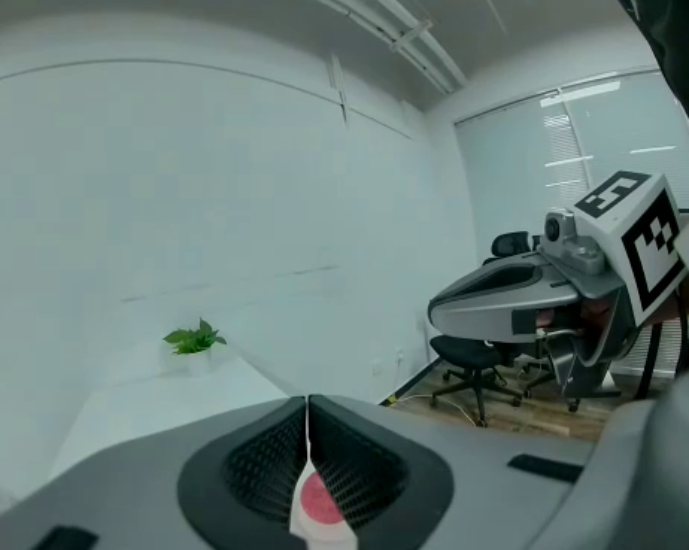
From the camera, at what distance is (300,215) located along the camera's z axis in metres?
1.08

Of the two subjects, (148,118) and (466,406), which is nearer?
(148,118)

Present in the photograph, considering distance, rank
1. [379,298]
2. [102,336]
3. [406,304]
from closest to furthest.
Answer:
[102,336], [379,298], [406,304]

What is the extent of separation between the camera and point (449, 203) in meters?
2.29

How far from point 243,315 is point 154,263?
0.41 metres

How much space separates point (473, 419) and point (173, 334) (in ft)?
5.85

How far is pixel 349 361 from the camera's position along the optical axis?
50.98 inches

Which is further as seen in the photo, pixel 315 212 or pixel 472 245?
pixel 472 245

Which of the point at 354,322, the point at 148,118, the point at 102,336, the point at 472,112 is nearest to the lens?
the point at 102,336

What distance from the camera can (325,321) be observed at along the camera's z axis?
1.17 m

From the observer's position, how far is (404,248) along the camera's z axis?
1.71 m

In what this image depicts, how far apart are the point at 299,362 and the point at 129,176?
1096 millimetres

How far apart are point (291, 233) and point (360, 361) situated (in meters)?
0.88

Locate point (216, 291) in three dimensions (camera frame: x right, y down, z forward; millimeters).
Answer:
(-498, 61, 790)

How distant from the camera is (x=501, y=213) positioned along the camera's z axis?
78.11 inches

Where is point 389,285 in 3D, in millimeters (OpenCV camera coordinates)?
(314, 70, 1567)

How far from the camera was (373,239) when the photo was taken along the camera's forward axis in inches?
57.31

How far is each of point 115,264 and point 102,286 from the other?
9.2 centimetres

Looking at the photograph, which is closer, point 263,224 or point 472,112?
point 263,224

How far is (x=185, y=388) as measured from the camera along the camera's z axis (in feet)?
1.80

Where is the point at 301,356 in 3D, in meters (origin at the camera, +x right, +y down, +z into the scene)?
(-0.204, 0.411, 1.064)

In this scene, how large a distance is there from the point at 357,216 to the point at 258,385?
1.08 meters

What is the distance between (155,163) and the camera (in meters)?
0.62
